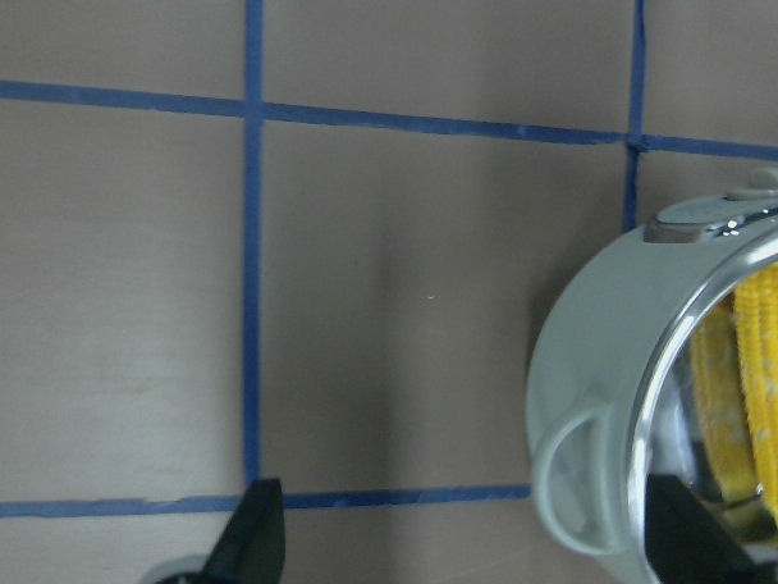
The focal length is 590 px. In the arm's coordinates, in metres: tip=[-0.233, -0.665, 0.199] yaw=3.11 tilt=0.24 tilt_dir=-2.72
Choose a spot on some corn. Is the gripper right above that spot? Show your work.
Corn: pixel (712, 347)
Going straight down, the gripper lands at: (363, 369)
Error right in the picture: about 0.209 m
Error up in the picture: about 0.011 m
Picture right, in the arm's axes = (cos(yaw), sin(yaw)) = (cos(3.11), sin(3.11)) = (-1.000, 0.032)
Picture up, in the arm's axes = (-sin(yaw), cos(yaw)) = (-0.032, -1.000)
Move = error right * picture right + error up * picture up = 0.209 * (-1.000, 0.032) + 0.011 * (-0.032, -1.000) = (-0.209, -0.004) m
Target = tip + move = (-0.233, -0.665) + (-0.209, -0.004) = (-0.442, -0.669) m
Distance to move = sqrt((-0.209)^2 + (-0.004)^2) = 0.209 m
Lined up (within 0.02 m)? 0.209 >= 0.02, so no
